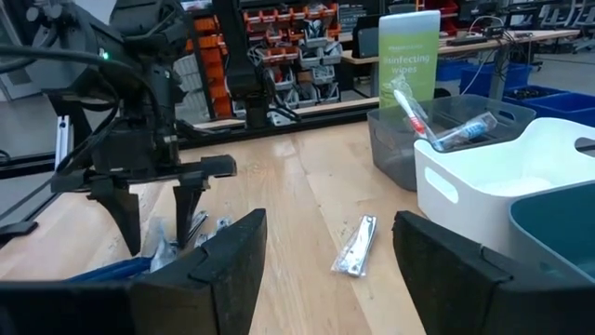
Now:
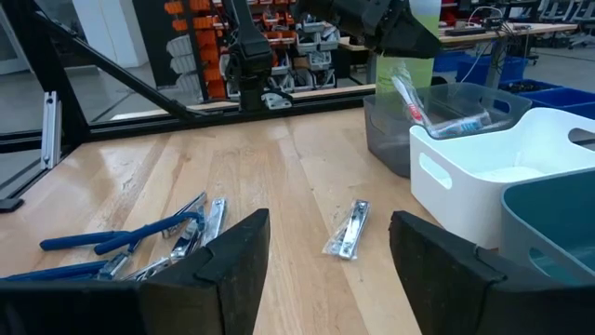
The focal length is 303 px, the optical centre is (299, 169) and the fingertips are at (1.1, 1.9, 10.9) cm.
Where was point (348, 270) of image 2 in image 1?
[357, 288]
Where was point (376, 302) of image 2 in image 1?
[387, 320]
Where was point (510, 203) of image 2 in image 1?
[518, 217]
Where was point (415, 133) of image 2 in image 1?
[419, 147]
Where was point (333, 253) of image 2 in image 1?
[342, 270]
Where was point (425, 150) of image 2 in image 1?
[430, 164]
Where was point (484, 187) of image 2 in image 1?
[491, 201]
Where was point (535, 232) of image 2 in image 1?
[544, 246]
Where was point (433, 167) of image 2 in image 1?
[439, 180]
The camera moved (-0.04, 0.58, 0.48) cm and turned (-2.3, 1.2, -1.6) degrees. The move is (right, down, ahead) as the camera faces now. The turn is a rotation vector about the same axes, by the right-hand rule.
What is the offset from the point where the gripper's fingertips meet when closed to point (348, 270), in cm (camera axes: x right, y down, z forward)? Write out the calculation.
In image 1: (357, 288)
Lens distortion: small
Without the rotation = (357, 288) rotated by (2.3, -1.2, 1.6) degrees = (347, 275)
Disparity in y = 275 - 270 = 5 px, too small to triangulate
Depth by eye ≈ 27.7 cm
Right of the camera = (x - centre x) · depth / focal length = (348 - 299) · 27.7 / 303 = 4.5 cm
Down from the camera = (y - centre y) · depth / focal length = (270 - 169) · 27.7 / 303 = 9.2 cm
Offset = (right, down, depth) - fingertips = (4.5, 9.2, 27.7) - (1.1, 1.9, 10.9) = (3.4, 7.3, 16.8) cm
Between the fingers? no
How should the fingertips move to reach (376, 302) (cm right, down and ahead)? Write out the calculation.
In image 1: (387, 320)
Lens distortion: small
Without the rotation = (387, 320) rotated by (2.3, -1.2, 1.6) degrees = (375, 307)
Disparity in y = 307 - 302 = 5 px, too small to triangulate
Depth by eye ≈ 24.4 cm
Right of the camera = (x - centre x) · depth / focal length = (376 - 299) · 24.4 / 303 = 6.2 cm
Down from the camera = (y - centre y) · depth / focal length = (302 - 169) · 24.4 / 303 = 10.7 cm
Offset = (right, down, depth) - fingertips = (6.2, 10.7, 24.4) - (1.1, 1.9, 10.9) = (5.1, 8.8, 13.5) cm
Between the fingers? no
